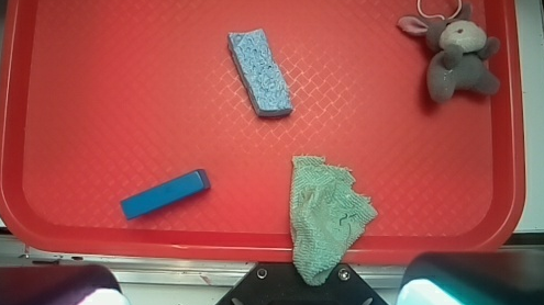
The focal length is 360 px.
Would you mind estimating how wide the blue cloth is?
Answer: 0.064 m
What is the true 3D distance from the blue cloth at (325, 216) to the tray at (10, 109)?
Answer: 0.262 m
